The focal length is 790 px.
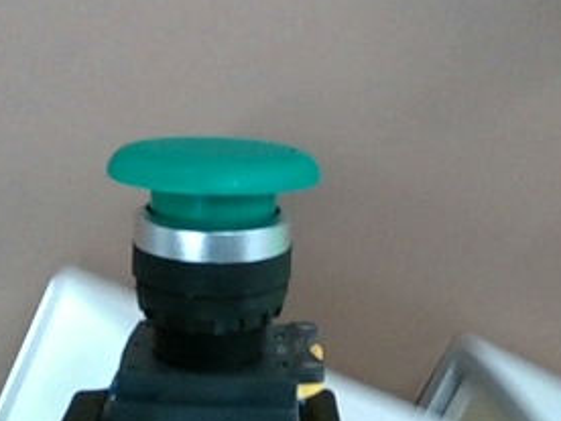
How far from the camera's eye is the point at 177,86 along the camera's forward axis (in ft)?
1.084

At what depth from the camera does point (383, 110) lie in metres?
0.340

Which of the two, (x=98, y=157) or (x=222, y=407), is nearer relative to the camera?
(x=222, y=407)

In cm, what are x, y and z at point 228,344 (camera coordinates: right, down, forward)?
(-0.9, 2.3, 14.2)

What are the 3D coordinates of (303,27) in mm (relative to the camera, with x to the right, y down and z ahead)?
(10, -78, 328)

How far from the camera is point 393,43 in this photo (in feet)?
1.092

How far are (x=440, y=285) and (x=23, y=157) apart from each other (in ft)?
0.635

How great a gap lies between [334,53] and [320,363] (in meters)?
0.202

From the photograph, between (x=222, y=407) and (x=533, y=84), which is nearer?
(x=222, y=407)

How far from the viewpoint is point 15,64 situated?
323 mm

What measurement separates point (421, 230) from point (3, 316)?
19.1cm

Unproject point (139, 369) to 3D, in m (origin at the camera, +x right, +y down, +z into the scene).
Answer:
(-0.025, 0.028, 0.141)

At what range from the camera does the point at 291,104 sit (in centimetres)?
33.6

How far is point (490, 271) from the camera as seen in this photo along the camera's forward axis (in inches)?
14.32

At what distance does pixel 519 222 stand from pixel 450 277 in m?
0.040

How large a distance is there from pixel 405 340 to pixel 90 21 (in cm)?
20.0

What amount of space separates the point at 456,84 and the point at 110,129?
0.150 metres

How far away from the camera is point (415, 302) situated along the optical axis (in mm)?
365

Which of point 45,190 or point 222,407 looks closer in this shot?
point 222,407

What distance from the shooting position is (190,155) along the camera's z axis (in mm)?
140

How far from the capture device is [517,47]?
338 millimetres
